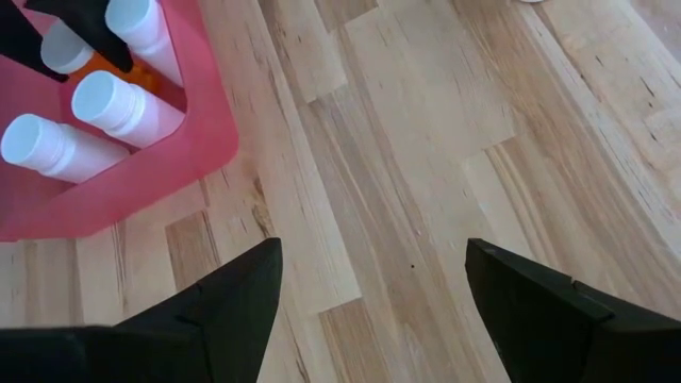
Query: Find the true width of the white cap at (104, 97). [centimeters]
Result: around 3.7cm
